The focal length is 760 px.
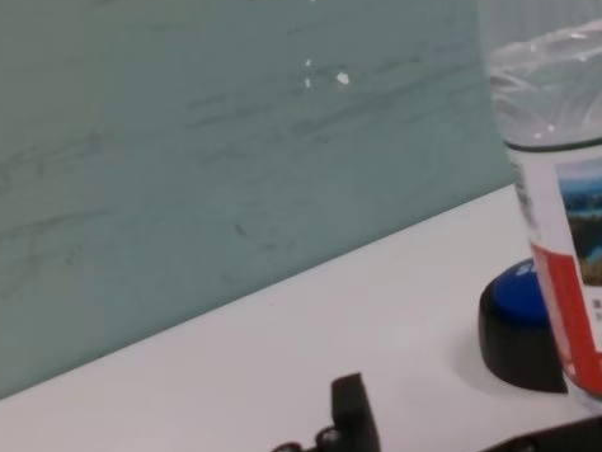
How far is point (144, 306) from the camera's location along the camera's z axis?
0.530 m

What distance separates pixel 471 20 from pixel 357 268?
205 mm

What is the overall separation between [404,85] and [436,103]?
30 mm

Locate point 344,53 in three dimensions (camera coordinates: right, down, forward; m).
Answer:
(0.031, -0.122, 0.538)

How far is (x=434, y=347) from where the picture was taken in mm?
398

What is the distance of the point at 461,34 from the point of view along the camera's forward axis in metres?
0.563

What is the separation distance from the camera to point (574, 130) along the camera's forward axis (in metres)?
0.217

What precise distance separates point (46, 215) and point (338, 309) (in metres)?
0.195

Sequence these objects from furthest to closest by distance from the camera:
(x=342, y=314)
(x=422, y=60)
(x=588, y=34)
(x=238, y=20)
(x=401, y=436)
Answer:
(x=422, y=60), (x=238, y=20), (x=342, y=314), (x=401, y=436), (x=588, y=34)

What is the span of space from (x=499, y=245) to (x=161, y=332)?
0.781ft

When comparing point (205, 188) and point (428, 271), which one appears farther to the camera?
point (205, 188)

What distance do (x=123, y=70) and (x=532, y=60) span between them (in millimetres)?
334

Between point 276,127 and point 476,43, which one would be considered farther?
point 476,43

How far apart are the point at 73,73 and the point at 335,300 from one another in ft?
0.716

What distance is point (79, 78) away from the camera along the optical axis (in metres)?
0.487

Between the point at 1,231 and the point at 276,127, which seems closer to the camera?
the point at 1,231

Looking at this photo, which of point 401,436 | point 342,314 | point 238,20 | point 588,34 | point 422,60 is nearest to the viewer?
point 588,34

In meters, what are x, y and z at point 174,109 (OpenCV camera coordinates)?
(-0.083, -0.077, 0.509)

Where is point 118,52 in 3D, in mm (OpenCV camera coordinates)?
(-115, -110, 490)

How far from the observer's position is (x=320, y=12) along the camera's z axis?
0.526 meters

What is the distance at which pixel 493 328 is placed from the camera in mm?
339

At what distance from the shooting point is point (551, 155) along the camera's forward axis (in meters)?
0.224

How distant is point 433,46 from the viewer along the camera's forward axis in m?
0.558
